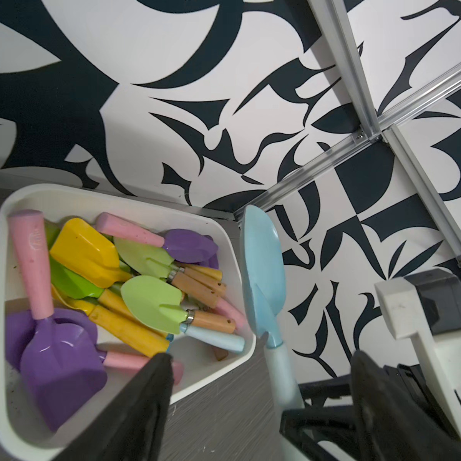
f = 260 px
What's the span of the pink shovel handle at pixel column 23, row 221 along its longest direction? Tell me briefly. Maybe 0.103m.
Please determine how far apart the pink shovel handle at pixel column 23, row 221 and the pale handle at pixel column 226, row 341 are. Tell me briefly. It comes to 0.311m.
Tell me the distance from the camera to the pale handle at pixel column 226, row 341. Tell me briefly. 0.425m.
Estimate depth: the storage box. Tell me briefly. About 0.321m from the camera.
